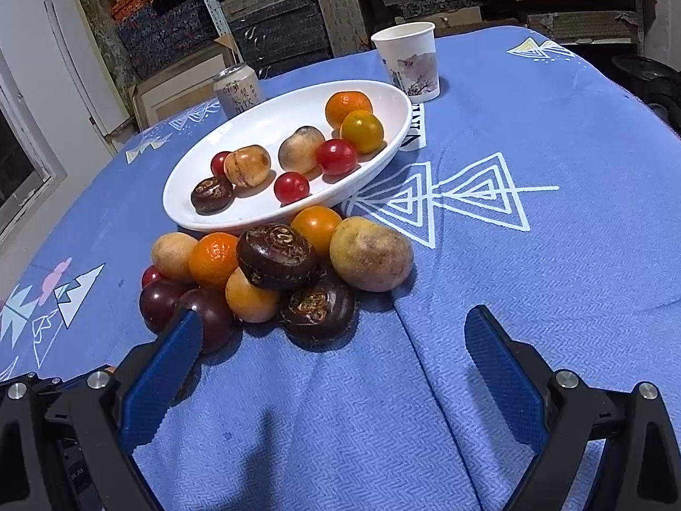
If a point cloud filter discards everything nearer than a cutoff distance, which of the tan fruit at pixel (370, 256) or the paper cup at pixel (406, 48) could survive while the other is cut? The paper cup.
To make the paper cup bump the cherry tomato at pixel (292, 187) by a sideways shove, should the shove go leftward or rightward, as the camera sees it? Leftward.
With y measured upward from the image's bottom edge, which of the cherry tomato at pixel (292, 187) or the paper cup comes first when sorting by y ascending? The cherry tomato.
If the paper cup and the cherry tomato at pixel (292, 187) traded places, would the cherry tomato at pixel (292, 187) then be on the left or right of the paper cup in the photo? Right.
